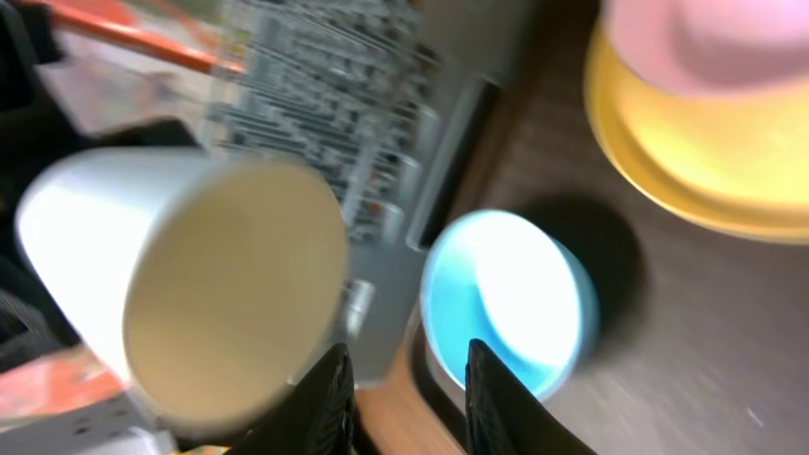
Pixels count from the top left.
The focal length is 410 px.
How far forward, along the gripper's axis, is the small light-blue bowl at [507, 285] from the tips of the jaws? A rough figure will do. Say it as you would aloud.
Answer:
nineteen centimetres
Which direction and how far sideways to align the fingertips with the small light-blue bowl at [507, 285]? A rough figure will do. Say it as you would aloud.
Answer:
eight centimetres right
